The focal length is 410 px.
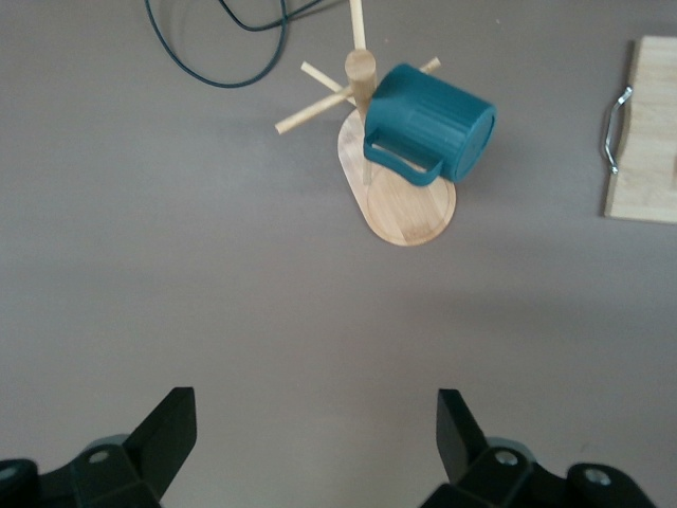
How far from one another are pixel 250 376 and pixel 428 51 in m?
0.57

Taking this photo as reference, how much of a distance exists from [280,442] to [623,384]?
54.7 centimetres

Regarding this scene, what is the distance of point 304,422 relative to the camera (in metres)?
0.68

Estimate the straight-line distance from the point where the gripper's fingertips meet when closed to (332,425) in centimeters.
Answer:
55.0

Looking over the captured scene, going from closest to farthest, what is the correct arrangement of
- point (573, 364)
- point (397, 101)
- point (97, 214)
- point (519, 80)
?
point (397, 101), point (519, 80), point (573, 364), point (97, 214)

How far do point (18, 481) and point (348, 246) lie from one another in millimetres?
544

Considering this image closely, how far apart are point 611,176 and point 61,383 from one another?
3.083 ft

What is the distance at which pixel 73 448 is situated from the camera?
725mm

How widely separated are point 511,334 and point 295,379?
0.35 metres

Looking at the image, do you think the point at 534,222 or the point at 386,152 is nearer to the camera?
the point at 386,152

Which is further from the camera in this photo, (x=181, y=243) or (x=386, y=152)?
(x=181, y=243)

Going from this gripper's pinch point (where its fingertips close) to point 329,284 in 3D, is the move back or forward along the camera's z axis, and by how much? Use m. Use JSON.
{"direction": "forward", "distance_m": 0.476}

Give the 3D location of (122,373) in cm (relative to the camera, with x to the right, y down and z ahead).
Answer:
(-37.5, 19.6, 69.5)

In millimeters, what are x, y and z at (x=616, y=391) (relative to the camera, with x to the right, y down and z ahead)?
(418, 202, 619)

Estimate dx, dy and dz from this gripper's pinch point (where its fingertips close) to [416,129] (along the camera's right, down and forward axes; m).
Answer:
(0.075, -0.175, 0.193)

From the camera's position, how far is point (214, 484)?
708mm

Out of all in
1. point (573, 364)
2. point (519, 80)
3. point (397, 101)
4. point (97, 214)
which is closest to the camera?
point (397, 101)

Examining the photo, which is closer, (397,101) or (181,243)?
(397,101)

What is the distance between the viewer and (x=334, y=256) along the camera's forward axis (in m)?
0.63

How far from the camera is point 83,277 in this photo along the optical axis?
678 mm

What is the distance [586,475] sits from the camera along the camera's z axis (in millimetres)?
96

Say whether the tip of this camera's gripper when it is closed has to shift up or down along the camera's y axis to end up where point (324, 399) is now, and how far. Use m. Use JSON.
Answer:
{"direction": "down", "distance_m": 0.167}

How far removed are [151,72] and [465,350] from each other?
645 millimetres

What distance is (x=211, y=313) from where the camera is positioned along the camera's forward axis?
66.5 cm

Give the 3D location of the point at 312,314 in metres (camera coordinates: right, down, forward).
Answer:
(-0.046, 0.089, 0.649)

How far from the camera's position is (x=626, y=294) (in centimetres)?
59.9

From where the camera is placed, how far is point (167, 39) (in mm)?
613
